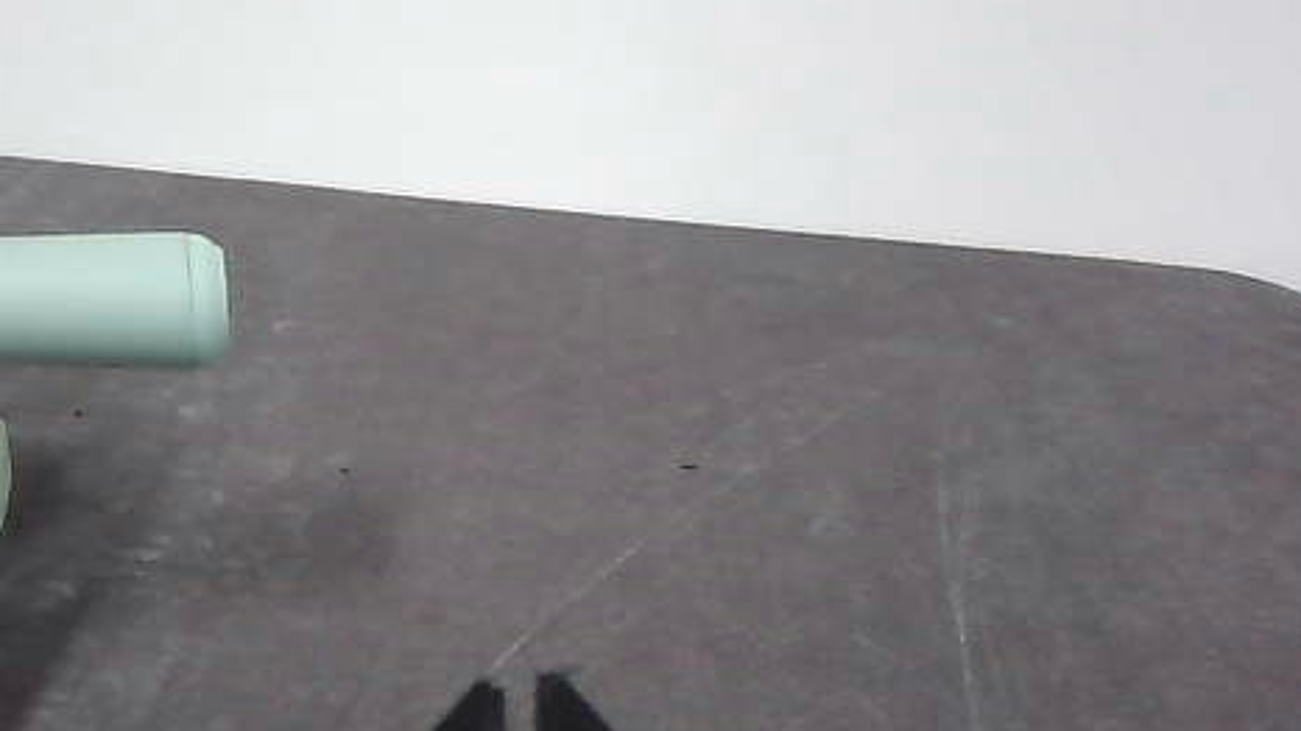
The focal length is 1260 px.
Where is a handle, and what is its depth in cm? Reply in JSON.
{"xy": [60, 297], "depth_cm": 28.1}
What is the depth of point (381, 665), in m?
0.355
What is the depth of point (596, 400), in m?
0.516
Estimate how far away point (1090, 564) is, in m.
0.435
